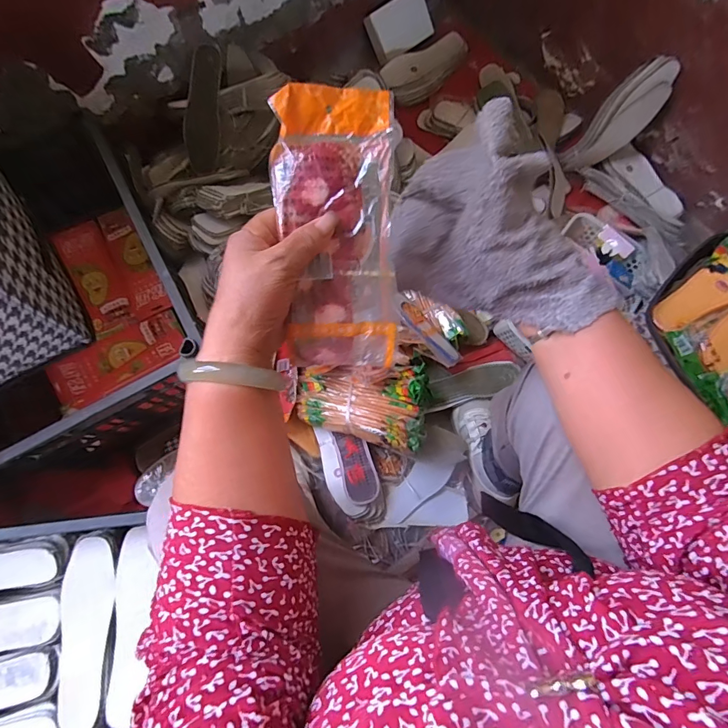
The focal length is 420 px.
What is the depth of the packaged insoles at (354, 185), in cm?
31.5
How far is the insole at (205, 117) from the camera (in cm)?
79.7
